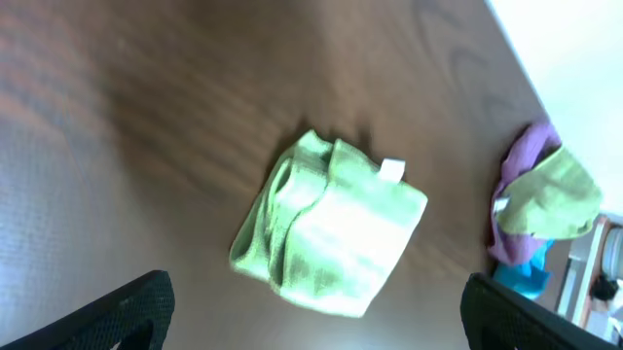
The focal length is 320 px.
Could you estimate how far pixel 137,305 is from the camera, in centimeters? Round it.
8 cm.
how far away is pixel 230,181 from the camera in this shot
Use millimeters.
223 mm.
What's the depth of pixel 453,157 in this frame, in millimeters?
405 mm.
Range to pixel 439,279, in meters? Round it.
0.43 m.
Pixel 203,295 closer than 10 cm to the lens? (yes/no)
No.
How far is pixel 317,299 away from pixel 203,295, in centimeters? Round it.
8 cm.
